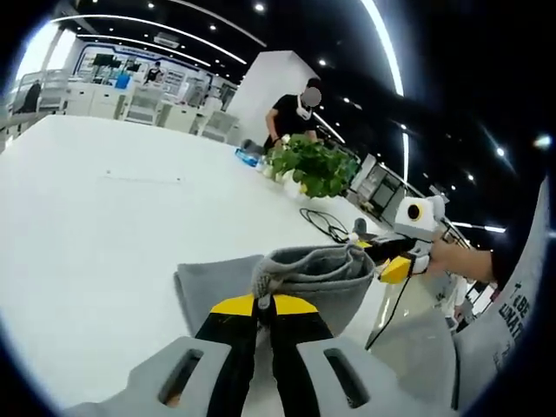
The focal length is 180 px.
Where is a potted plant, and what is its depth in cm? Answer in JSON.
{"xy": [321, 169], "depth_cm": 72.0}
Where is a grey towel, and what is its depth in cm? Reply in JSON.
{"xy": [331, 277], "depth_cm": 13.6}
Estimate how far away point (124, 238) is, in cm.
22.1
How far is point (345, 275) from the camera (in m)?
0.15
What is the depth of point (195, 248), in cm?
29.9
